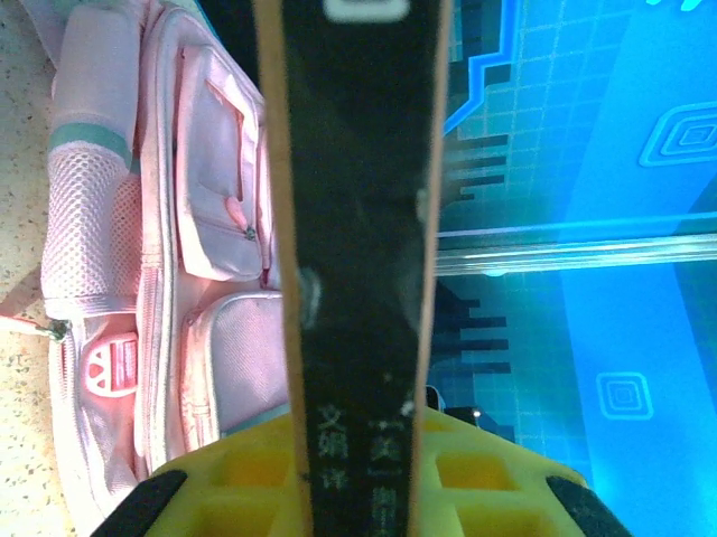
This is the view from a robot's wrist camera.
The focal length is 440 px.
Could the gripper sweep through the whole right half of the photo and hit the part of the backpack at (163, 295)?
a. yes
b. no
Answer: b
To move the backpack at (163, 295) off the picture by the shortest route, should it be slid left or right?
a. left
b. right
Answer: a
